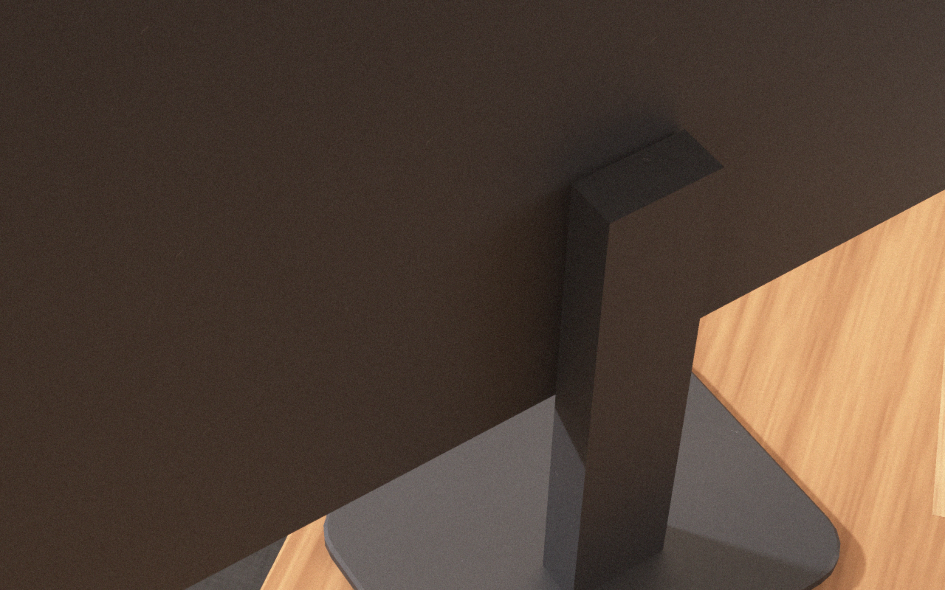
Operator: How much farther than point (131,79) is point (584,436) from the camera? (in millimeters) Reply in plain English.
Robot: That's about 259mm.
Operator: In this photo, does point (548,416) lie less than 710mm from the point the shot was taken from? Write 1 for yes and 0 for no.
Robot: 0
Operator: Find the distance between point (414,515) and point (201,583). (in millimeters) Reply in plain English.
Robot: It comes to 763mm.
Operator: How much farther from the viewer is point (201,583) than point (414,515)? (in millimeters) Reply in plain English.
Robot: Around 720mm, I think.
Operator: Which has the larger distance to the camera, point (252,561) or point (266,214)? Reply in plain English.
Robot: Farther: point (252,561)
